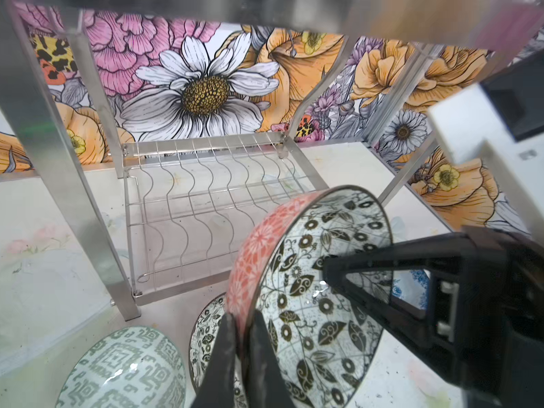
**Question:** Less than 30 centimeters between the lens and the surface at x=381, y=287?
1) Yes 2) No
**Answer:** 1) Yes

**Question:** Camera-to-green patterned bowl seen at x=126, y=371 range?
1) 36.7 centimeters 2) 25.6 centimeters
**Answer:** 2) 25.6 centimeters

**Question:** From this vantage point, how far off is the surface at x=103, y=176?
1) 42.2 centimeters 2) 10.1 centimeters 3) 26.2 centimeters 4) 16.3 centimeters
**Answer:** 1) 42.2 centimeters

**Question:** Compared with the surface at x=18, y=88, is the surface at x=249, y=67 farther from the camera?
1) Yes 2) No
**Answer:** 1) Yes

**Question:** Quick one: how much further out is the surface at x=322, y=247 than the surface at x=54, y=107?
1) 1.1 centimeters 2) 2.4 centimeters 3) 5.2 centimeters
**Answer:** 3) 5.2 centimeters

**Question:** Could you check if the surface at x=448, y=258 is closer to the camera than 9 centimeters?
1) Yes 2) No
**Answer:** 2) No

